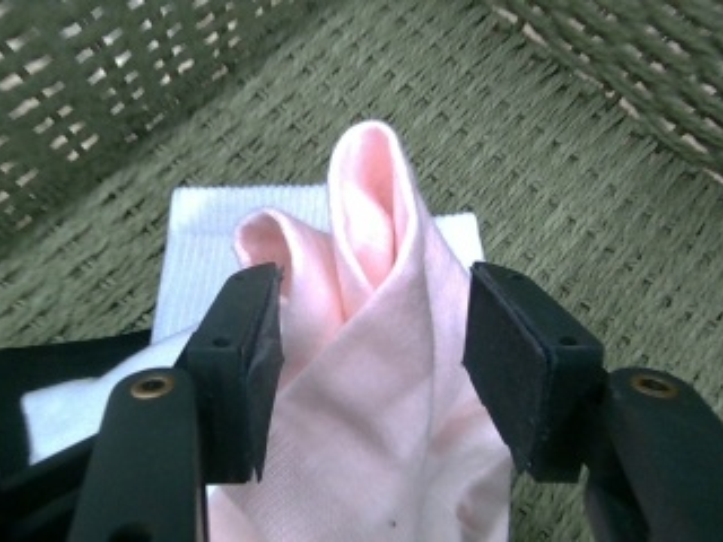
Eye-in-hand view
[request] Locate a white cloth and estimate the distance from the camera (cm). It may not be in the frame, in which case answer 'null'.
[reply] (199, 242), 17.4 cm
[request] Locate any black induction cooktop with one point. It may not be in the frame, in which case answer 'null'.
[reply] null
